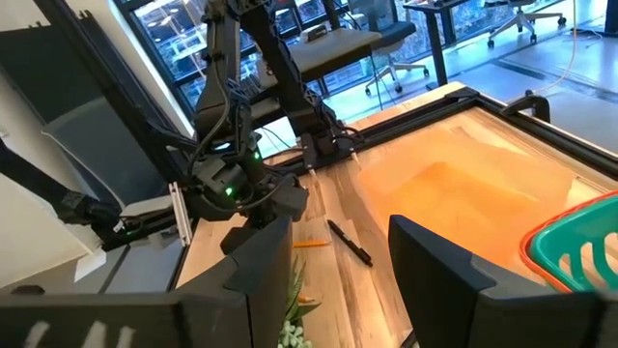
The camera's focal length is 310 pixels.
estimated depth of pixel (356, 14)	318cm.
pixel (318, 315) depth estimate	43cm.
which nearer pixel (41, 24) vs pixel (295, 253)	Pixel (295, 253).
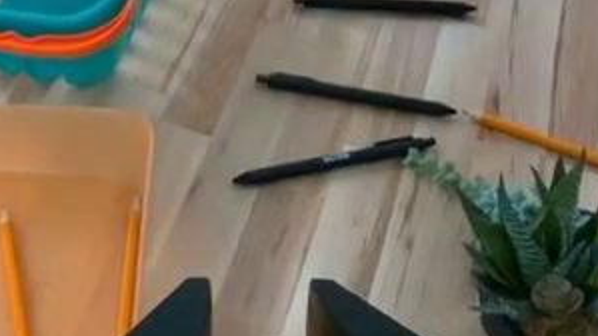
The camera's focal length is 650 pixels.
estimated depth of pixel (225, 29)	50cm.
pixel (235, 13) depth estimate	51cm.
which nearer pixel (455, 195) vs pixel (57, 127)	Pixel (57, 127).
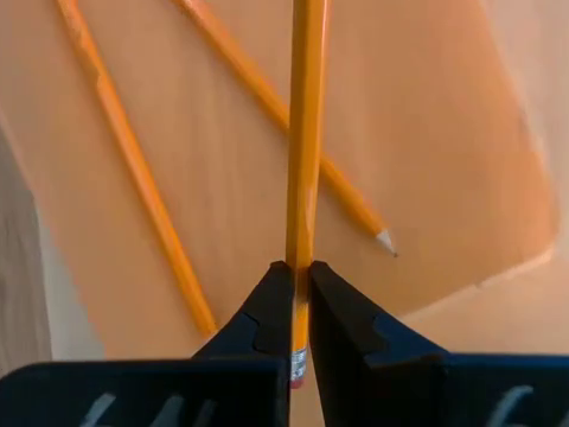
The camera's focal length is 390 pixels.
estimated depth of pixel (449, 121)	16cm.
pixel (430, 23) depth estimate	16cm.
